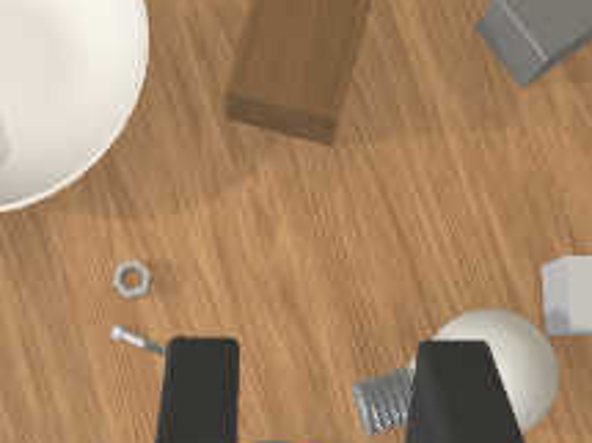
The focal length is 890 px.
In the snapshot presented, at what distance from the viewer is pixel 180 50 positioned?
443 mm

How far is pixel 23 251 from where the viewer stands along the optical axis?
421 mm

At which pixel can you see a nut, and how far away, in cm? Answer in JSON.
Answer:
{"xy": [119, 279], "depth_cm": 41.2}

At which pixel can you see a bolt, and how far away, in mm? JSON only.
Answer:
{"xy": [136, 339], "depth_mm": 410}

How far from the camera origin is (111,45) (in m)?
0.428

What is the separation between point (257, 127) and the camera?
437mm

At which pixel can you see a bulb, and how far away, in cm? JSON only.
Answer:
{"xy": [513, 356], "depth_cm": 36.6}

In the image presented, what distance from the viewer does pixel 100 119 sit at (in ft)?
1.372

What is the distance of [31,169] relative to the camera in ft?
1.366

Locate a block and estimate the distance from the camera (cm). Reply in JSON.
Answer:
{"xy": [296, 56], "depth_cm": 40.1}
